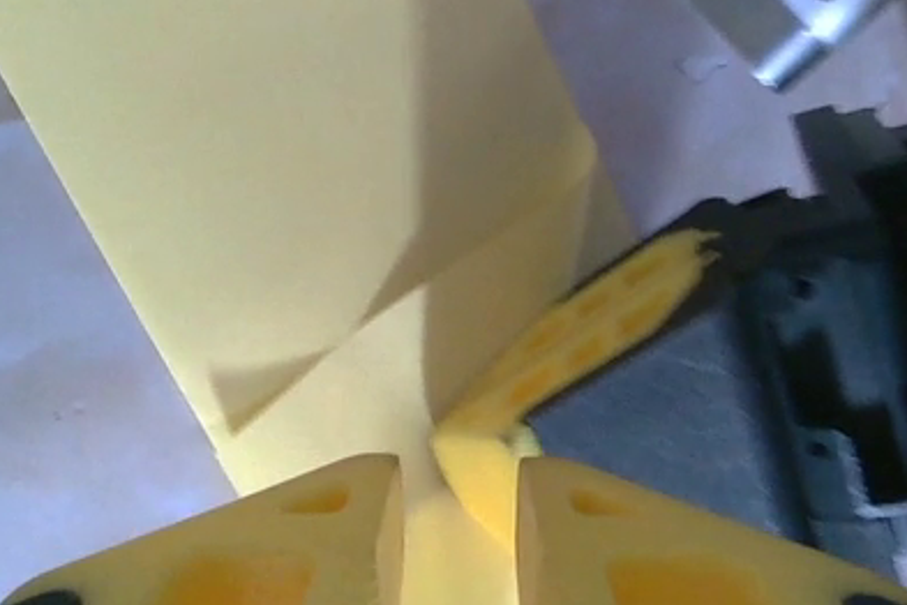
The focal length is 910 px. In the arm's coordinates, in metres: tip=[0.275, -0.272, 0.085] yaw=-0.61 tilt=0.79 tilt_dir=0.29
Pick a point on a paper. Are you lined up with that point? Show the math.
Paper: pixel (238, 24)
Going straight down, the gripper lands at: (238, 418)
Gap right in the picture ≈ -0.004 m
Gap up in the picture ≈ 0.068 m
Picture right, in the arm's axes = (cos(yaw), sin(yaw)) = (cos(-0.61), sin(-0.61)) = (0.820, -0.573)
Picture up, in the arm's axes = (-sin(yaw), cos(yaw)) = (0.573, 0.820)
Move = gap right × picture right + gap up × picture up = -0.004 × (0.820, -0.573) + 0.068 × (0.573, 0.820) = (0.036, 0.058) m
Target = tip + move = (0.275, -0.272) + (0.036, 0.058) = (0.311, -0.214) m
Distance to move = √(0.036² + 0.058²) = 0.068 m
Lined up (within 0.02 m)? 0.068 ≥ 0.02, so no
